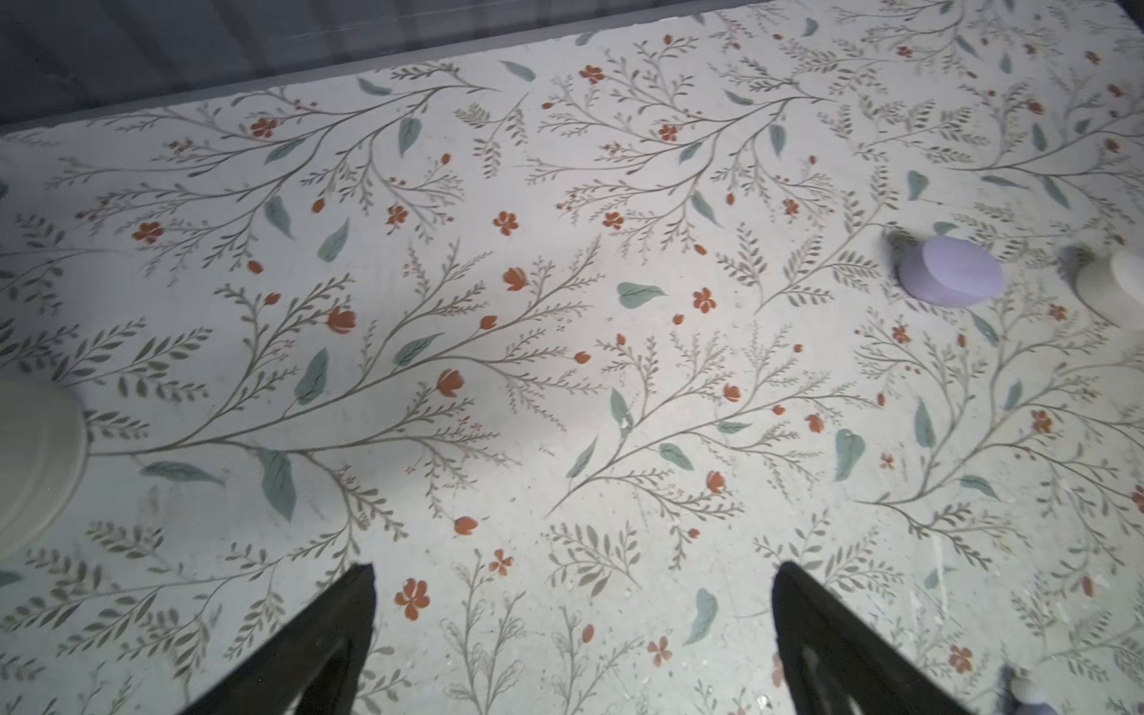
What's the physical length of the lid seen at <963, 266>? About 0.059 m.
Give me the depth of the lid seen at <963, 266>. About 0.274 m.
